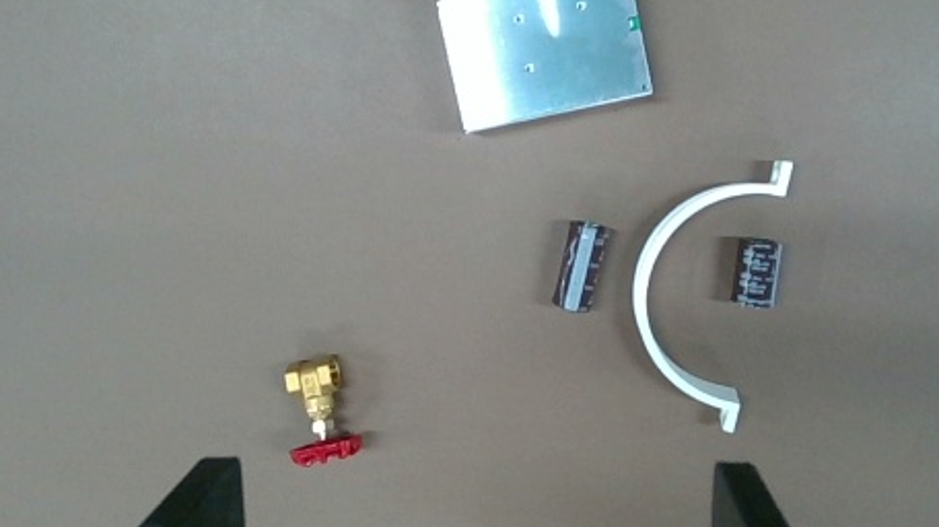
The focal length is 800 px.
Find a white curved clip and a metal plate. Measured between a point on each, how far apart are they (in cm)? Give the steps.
White curved clip: pixel (719, 396), depth ≈ 57.5 cm
Metal plate: pixel (542, 40), depth ≈ 53.8 cm
Offset across the image ≈ 28.0 cm
Depth offset = 57.5 - 53.8 = 3.7 cm
Total distance = √(offset across the image² + depth offset²) = √(28.0² + 3.7²) = 28.2 cm
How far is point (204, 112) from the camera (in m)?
0.584
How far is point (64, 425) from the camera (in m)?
0.611
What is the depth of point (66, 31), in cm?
57.9
